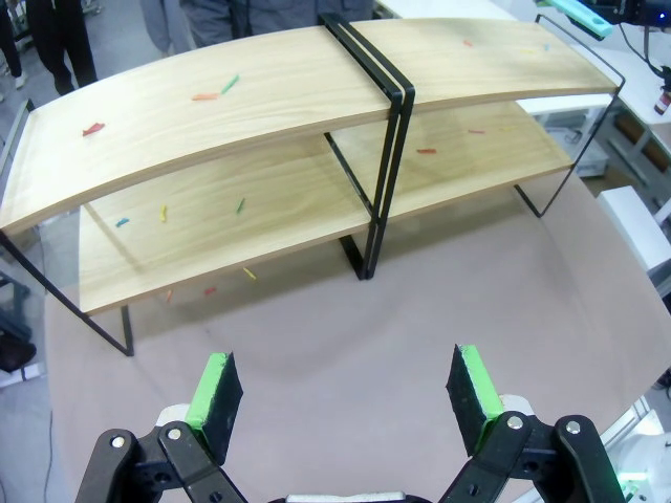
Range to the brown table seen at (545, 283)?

634mm.

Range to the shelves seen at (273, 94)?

337mm.

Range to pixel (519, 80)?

385mm.

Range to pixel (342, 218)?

490mm.

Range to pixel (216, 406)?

109mm.

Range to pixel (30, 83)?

2241mm.

